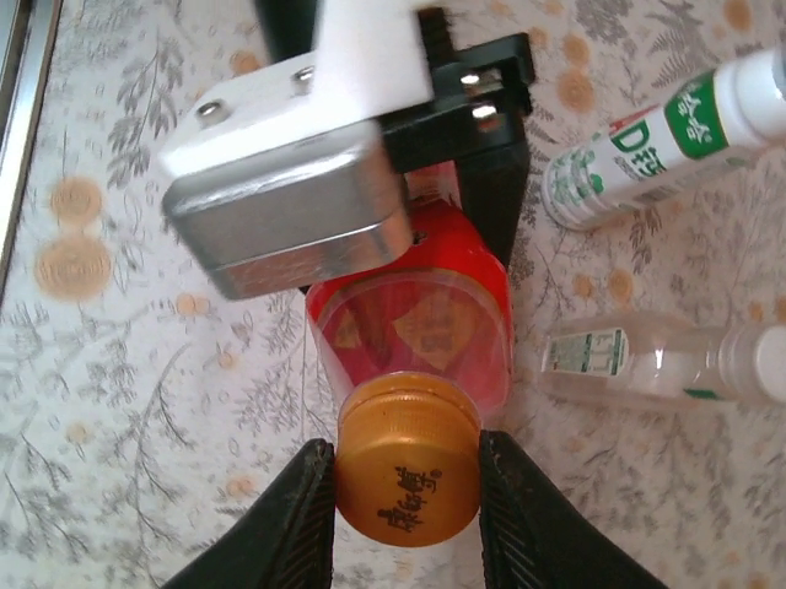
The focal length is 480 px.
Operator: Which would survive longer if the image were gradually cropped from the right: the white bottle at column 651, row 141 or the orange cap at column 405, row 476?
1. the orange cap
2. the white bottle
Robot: 1
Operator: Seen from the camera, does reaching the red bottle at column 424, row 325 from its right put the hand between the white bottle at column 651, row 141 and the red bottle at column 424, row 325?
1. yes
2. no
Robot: 1
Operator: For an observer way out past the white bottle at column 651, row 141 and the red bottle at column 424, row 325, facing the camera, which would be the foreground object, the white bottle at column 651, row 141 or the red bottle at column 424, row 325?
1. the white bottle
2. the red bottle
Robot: 1
